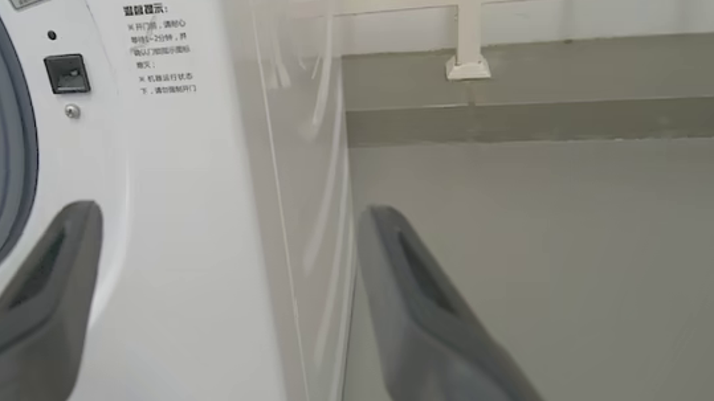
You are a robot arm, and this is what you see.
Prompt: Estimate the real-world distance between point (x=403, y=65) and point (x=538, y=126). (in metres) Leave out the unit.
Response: 0.250

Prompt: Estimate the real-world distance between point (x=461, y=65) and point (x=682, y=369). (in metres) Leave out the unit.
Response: 0.565

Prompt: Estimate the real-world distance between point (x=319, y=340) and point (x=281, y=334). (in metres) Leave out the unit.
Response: 0.150

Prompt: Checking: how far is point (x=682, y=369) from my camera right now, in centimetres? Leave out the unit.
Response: 71.5

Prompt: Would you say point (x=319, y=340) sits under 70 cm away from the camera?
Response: Yes

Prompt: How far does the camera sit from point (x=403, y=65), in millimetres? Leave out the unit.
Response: 1165

